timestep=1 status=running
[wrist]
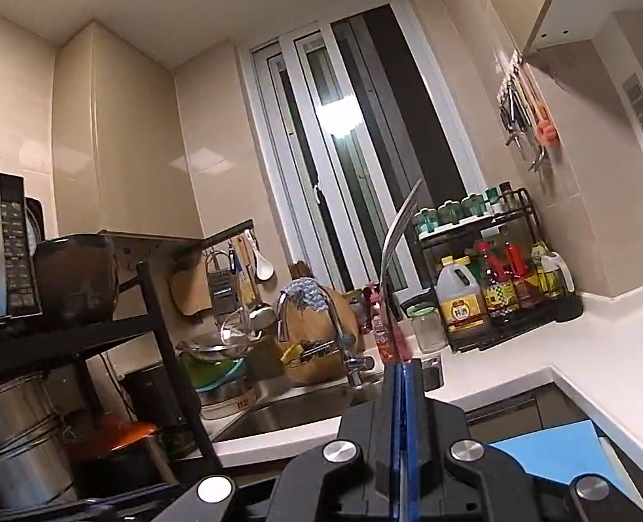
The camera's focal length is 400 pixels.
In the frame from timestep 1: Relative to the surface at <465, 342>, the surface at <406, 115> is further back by 32.9 centimeters.
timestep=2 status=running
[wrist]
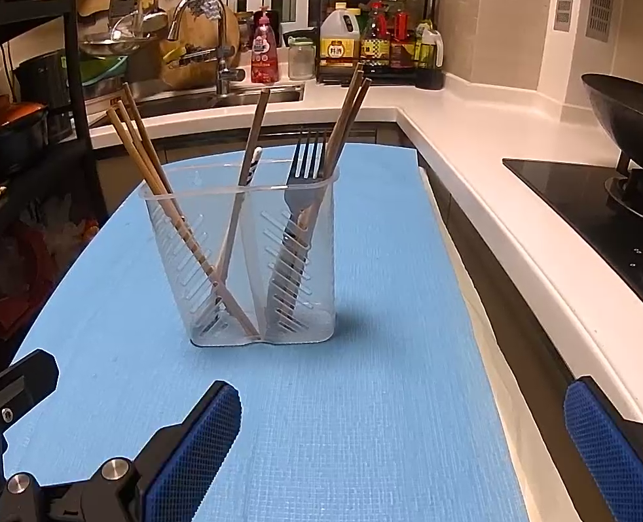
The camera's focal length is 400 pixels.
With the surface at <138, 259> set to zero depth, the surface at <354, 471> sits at -24.4 centimeters.
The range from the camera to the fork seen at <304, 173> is 27.7 centimeters.
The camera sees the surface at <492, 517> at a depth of 20.7 centimeters.
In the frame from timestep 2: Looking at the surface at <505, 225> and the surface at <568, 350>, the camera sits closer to the surface at <568, 350>.
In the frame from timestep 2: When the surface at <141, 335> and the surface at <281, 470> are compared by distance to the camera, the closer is the surface at <281, 470>.
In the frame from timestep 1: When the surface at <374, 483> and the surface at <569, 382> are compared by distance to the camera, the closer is the surface at <374, 483>.
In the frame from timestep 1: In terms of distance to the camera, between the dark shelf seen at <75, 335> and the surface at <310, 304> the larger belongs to the surface at <310, 304>.
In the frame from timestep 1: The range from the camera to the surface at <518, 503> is 5.6 centimeters.
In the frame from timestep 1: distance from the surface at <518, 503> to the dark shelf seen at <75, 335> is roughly 76.8 centimeters
